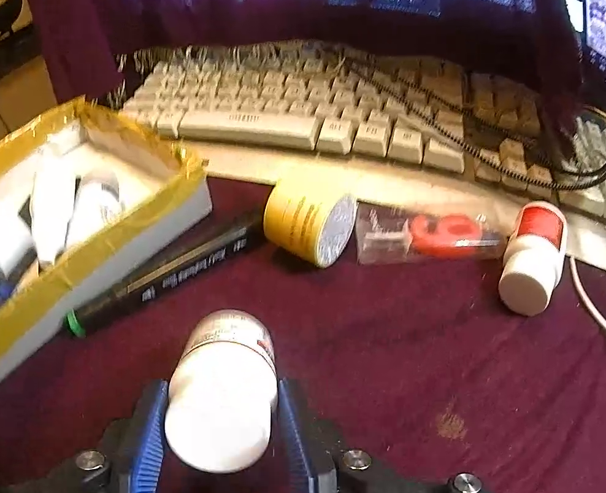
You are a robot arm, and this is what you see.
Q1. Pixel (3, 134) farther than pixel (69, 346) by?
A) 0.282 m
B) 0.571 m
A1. B)

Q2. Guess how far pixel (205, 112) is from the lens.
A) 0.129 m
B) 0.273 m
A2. B)

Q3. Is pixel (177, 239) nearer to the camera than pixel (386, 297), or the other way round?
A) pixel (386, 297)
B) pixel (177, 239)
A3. A)

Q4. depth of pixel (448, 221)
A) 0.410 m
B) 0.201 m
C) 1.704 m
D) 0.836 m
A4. B)

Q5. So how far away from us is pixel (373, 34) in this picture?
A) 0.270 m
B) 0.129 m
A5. A)

